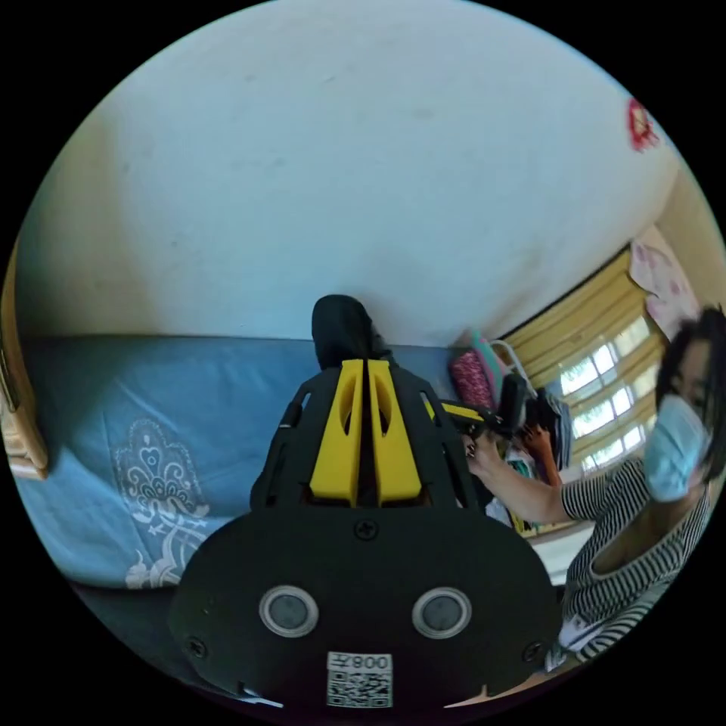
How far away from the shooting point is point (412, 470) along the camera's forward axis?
0.068 m

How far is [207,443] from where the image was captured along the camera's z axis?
24.3 centimetres

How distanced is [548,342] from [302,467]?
6.127 ft

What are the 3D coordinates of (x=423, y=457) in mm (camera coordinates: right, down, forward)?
(21, 31, 71)

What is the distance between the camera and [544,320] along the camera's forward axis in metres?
1.274

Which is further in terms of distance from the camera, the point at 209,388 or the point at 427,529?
the point at 209,388

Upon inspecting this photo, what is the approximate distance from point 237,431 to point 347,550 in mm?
312

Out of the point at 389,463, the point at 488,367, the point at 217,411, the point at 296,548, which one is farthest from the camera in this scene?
the point at 488,367

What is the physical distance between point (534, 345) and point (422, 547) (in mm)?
1848

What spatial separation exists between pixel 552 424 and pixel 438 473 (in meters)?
1.299

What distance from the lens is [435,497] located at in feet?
0.194

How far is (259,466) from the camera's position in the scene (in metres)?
0.279

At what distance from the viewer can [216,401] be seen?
28.5cm

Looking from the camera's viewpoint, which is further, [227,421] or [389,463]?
[227,421]

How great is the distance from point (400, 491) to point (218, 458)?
0.296 metres

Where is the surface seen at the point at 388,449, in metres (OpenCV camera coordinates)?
(0.008, 0.029, 0.074)

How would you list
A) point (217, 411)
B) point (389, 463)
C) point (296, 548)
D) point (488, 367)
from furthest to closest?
point (488, 367)
point (217, 411)
point (389, 463)
point (296, 548)

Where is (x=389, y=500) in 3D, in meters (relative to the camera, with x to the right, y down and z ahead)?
(0.008, 0.042, 0.062)

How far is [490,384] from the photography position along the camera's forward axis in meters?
0.731

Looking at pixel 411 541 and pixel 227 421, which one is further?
pixel 227 421

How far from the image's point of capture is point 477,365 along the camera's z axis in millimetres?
763

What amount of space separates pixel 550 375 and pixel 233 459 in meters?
1.887

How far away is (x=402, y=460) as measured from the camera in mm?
71
